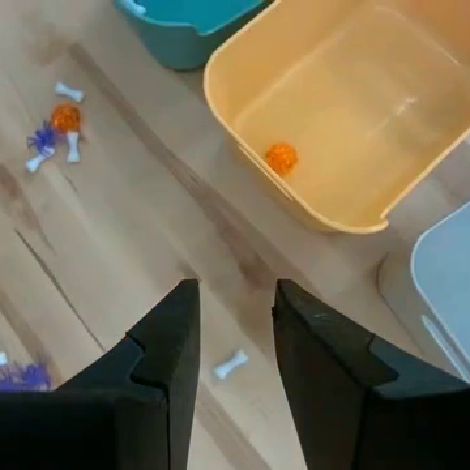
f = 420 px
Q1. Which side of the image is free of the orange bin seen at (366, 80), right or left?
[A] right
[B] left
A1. [B] left

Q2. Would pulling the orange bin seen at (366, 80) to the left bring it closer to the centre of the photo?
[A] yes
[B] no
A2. [A] yes

